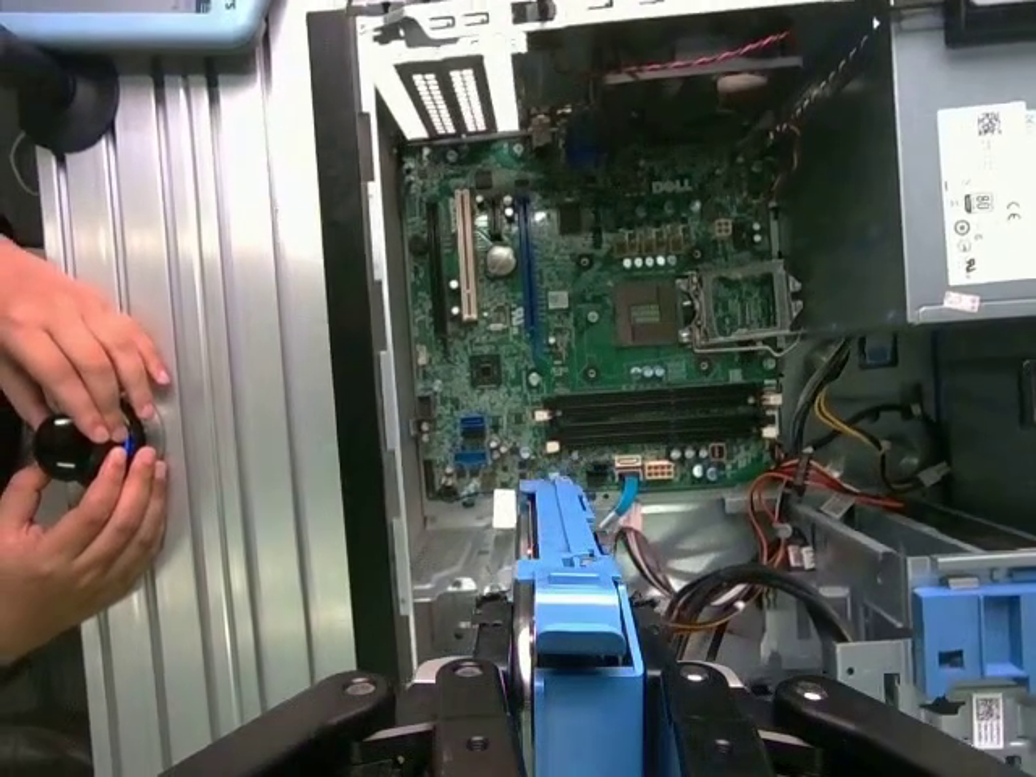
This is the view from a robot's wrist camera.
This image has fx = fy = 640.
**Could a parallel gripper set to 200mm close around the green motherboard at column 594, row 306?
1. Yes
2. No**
2. No

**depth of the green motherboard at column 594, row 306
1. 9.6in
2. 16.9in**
2. 16.9in

